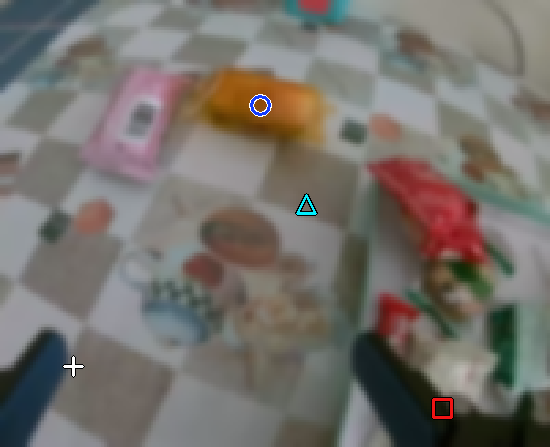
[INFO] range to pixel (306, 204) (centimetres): 23.4
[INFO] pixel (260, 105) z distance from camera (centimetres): 22.9
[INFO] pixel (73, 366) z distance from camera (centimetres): 16.6
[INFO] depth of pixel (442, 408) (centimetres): 7.1
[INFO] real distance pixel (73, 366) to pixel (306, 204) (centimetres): 18.5
